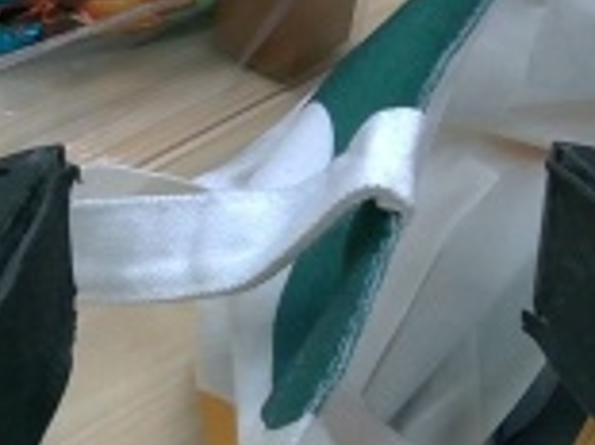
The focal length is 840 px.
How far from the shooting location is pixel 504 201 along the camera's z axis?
335 mm

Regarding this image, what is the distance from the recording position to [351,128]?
20.6cm

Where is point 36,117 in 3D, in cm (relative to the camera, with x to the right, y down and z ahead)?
(-10.0, -4.0, 31.0)

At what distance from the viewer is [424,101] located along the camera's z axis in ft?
0.569

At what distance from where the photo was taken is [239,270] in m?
0.166

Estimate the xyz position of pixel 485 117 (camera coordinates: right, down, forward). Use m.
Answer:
(0.071, -0.040, 0.318)

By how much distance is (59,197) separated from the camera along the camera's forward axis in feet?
0.305

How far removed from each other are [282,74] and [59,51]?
0.451ft

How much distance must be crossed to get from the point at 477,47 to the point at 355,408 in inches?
5.00

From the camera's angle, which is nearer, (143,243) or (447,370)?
(143,243)

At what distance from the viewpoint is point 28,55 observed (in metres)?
0.275

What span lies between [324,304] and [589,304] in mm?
80

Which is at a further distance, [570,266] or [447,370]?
[447,370]

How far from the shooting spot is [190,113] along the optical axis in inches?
14.84

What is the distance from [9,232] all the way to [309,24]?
0.322 metres

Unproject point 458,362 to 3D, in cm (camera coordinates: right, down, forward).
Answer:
(5.2, 4.5, 28.3)

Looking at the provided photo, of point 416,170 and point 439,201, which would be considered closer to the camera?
point 416,170

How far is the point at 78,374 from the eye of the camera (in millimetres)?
271

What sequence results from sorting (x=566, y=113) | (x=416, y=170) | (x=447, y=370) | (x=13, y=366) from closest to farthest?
(x=13, y=366) → (x=416, y=170) → (x=447, y=370) → (x=566, y=113)

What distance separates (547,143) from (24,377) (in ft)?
0.977

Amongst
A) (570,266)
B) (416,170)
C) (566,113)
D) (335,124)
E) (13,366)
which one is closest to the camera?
(13,366)

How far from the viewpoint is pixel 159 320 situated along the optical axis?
0.291 meters

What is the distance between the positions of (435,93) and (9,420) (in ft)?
0.408
